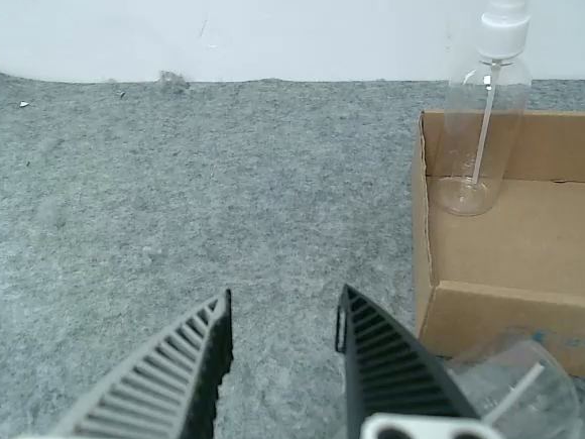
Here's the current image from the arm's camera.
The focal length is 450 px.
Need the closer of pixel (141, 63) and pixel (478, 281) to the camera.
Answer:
pixel (478, 281)
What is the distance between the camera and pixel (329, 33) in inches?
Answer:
15.3 in
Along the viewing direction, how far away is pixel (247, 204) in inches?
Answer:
10.8 in
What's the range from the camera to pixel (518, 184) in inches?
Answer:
10.5 in
